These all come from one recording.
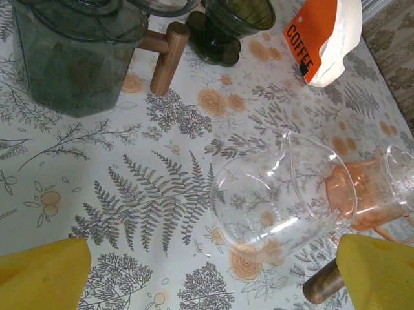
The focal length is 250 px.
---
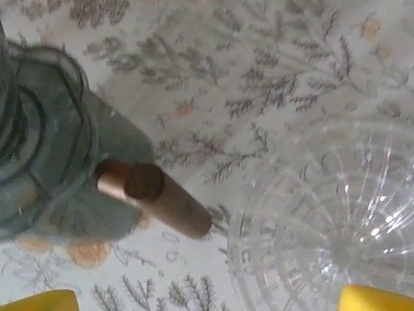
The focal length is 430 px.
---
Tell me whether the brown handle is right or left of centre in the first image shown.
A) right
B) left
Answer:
A
